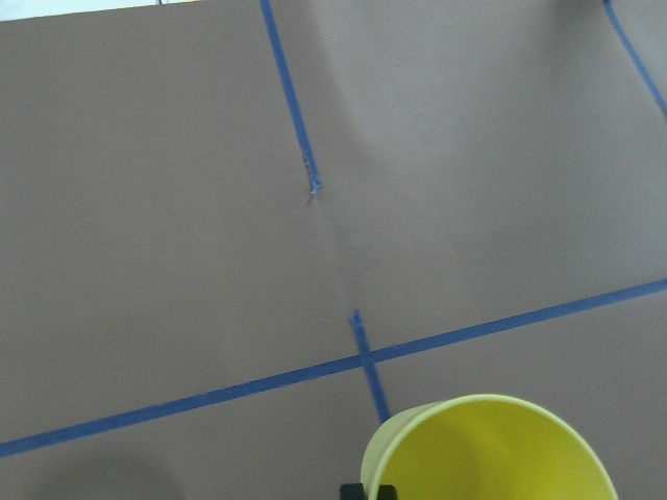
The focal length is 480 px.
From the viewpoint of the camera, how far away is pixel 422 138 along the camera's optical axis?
17.92 inches

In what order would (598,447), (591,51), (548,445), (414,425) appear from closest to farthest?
(414,425), (548,445), (598,447), (591,51)

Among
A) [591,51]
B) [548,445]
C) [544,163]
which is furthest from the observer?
[591,51]

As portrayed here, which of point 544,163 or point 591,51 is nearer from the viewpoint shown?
point 544,163

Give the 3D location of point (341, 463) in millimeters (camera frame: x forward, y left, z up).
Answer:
(368, -6, -160)

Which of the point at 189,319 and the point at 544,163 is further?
the point at 544,163

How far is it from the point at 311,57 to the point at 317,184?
0.143 m

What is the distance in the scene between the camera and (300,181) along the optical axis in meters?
0.446

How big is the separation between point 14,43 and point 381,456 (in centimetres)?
57.2

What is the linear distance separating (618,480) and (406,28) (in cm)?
44.3

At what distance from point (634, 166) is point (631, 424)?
0.224m

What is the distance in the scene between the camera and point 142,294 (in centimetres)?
41.8

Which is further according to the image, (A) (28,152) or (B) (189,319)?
(A) (28,152)

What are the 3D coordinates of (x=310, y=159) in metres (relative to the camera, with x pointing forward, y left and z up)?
(0.453, 0.022, 0.087)

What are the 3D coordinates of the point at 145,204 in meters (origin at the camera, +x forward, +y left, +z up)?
(0.445, 0.173, 0.044)

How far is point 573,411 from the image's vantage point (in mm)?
373

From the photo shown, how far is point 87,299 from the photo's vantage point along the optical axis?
1.371 ft

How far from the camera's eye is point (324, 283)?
16.30 inches

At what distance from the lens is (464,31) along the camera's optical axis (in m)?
0.491

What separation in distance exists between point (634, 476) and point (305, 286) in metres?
0.288

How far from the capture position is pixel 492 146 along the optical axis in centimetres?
44.9

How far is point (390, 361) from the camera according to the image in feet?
1.281

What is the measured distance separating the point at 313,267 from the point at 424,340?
11.2cm
